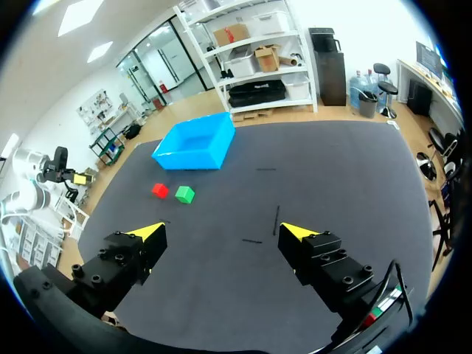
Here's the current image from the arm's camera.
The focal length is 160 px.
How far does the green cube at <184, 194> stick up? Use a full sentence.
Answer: In this pose, the height of the green cube at <184, 194> is 2.9 centimeters.
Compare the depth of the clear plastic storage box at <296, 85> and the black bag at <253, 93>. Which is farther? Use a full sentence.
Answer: Of the clear plastic storage box at <296, 85> and the black bag at <253, 93>, the more distant from the viewpoint is the black bag.
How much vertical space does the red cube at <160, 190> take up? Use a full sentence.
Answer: The red cube at <160, 190> rises 2.8 centimeters from the table.
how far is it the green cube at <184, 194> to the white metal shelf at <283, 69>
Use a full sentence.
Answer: The straight-line distance between the green cube at <184, 194> and the white metal shelf at <283, 69> is 158.0 centimeters.
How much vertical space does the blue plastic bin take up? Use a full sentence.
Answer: In this pose, the height of the blue plastic bin is 7.4 centimeters.
